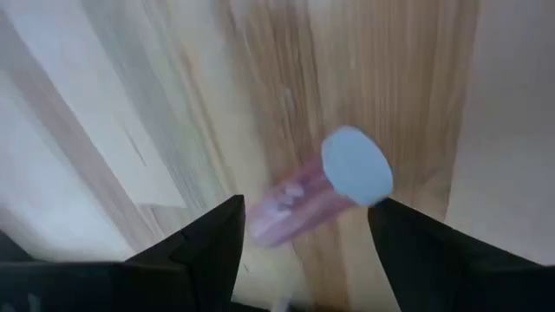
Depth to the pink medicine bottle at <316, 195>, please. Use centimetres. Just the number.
12.2
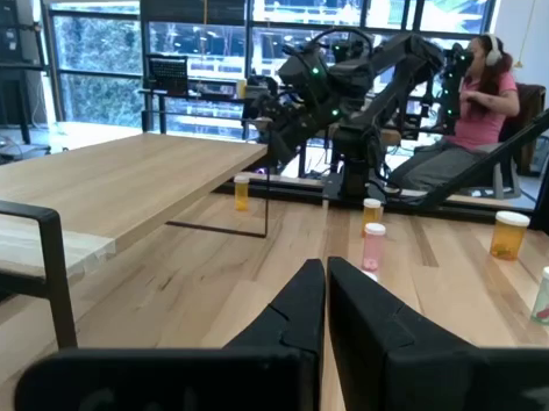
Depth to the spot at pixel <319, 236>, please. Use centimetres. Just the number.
61.4
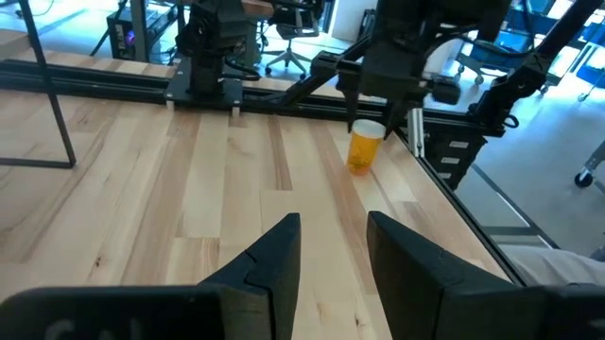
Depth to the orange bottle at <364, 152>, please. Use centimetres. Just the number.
43.7
